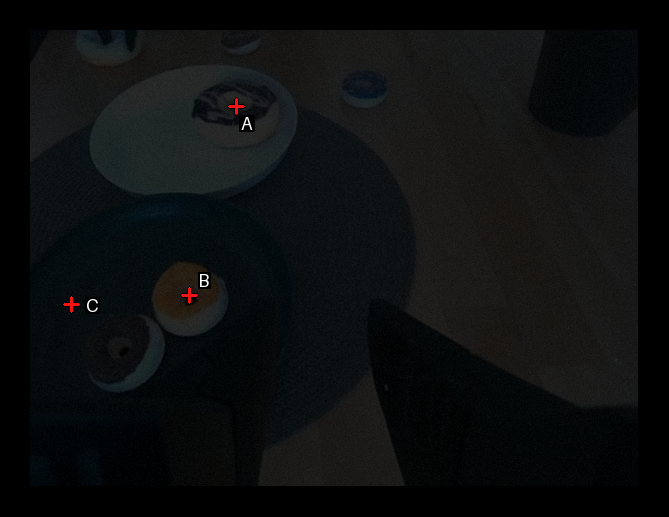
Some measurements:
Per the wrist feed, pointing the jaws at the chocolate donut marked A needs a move up.
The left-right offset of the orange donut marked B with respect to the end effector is 7.6 cm to the left.
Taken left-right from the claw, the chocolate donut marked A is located 5.8 cm to the left.
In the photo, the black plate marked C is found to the left of the gripper.
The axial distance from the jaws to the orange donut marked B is 15.4 cm.
